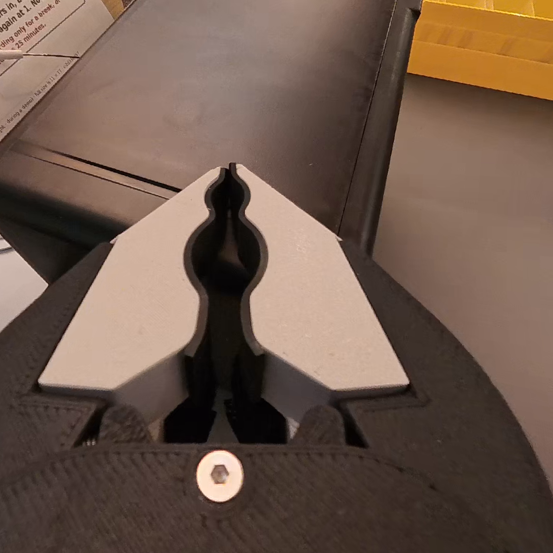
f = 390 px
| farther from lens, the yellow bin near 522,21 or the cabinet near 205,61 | yellow bin |
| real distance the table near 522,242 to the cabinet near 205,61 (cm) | 37.0 |
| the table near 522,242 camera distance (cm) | 41.6 |
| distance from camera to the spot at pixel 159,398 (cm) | 7.4 |
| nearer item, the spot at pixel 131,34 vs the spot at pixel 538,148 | spot at pixel 131,34 |
